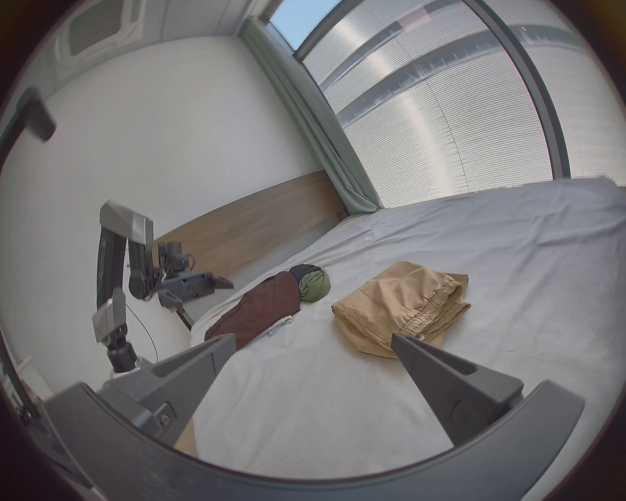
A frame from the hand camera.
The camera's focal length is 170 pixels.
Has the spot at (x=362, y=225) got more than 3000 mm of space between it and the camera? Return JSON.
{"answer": false}
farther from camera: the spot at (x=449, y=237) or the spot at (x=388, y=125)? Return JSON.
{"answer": "spot at (x=388, y=125)"}
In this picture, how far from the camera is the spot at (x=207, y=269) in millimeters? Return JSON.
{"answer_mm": 858}
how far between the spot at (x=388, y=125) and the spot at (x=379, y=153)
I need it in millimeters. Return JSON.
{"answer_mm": 212}
